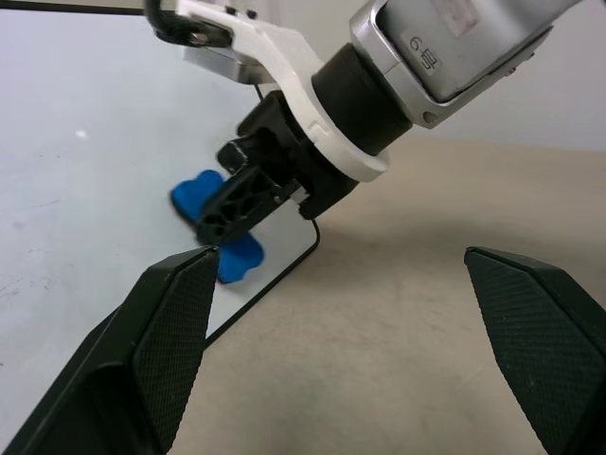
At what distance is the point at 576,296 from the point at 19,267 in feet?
0.67

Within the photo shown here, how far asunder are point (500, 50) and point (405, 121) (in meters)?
0.05

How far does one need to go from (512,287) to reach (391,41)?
0.344ft

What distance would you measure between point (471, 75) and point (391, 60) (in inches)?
1.17

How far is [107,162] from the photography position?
8.05 inches

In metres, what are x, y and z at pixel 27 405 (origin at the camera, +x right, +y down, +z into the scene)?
(-0.115, 0.074, 0.154)

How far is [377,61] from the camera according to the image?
5.73 inches

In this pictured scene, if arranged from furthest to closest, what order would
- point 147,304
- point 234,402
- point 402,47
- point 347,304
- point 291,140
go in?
point 347,304 > point 234,402 > point 291,140 > point 402,47 > point 147,304

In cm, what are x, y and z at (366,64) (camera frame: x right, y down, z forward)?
(2.6, -6.6, 15.0)

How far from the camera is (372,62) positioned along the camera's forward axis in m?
0.15

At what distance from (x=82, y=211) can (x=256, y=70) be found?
4.45 inches

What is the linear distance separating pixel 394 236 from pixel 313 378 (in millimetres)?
158

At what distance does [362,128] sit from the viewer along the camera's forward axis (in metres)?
0.16

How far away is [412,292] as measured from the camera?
0.25 m

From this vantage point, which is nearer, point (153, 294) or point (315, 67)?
point (153, 294)

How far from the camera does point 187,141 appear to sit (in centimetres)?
24.3

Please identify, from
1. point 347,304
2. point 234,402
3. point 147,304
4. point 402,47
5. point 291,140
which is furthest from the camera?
point 347,304

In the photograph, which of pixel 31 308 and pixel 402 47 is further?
pixel 31 308

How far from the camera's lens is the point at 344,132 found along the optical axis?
0.16m

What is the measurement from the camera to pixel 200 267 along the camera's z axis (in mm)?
88

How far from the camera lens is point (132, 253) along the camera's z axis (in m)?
0.20

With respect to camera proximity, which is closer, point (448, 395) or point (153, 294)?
point (153, 294)

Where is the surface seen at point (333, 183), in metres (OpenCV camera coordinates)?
(0.014, -0.021, 0.173)
